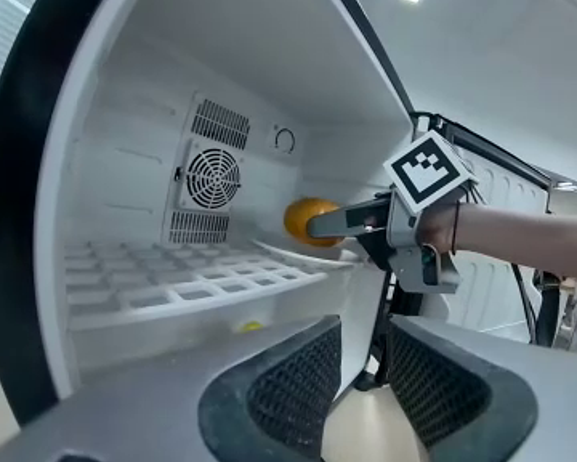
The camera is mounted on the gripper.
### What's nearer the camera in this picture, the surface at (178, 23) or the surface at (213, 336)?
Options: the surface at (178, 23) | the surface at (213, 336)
the surface at (178, 23)

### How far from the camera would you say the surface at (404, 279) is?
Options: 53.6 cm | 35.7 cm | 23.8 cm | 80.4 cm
23.8 cm

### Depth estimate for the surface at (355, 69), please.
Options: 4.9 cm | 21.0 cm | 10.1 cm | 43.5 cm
21.0 cm

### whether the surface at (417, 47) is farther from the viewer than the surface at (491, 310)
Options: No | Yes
Yes

